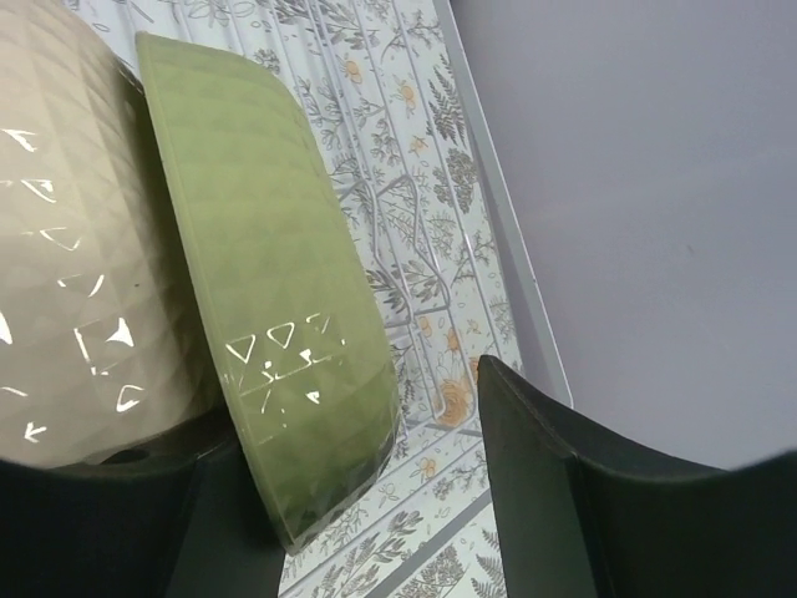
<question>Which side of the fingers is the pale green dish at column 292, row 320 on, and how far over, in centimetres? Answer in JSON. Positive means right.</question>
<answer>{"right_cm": -1.9}</answer>
